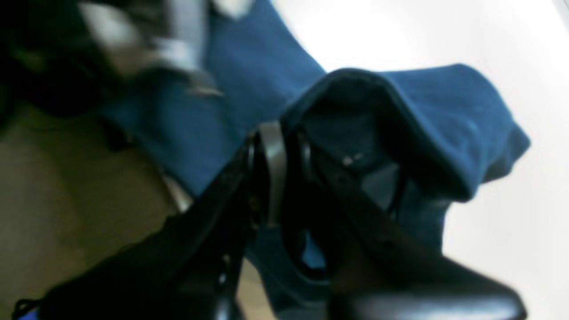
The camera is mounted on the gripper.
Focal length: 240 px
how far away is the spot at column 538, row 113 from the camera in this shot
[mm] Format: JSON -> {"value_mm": 288}
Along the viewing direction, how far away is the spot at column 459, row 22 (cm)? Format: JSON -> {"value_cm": 27.7}
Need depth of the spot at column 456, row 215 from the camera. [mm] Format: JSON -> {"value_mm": 248}
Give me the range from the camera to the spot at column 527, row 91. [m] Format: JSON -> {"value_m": 0.288}
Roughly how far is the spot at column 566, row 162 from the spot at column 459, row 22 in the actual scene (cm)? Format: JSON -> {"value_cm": 21.4}
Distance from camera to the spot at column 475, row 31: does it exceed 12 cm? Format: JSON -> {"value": true}
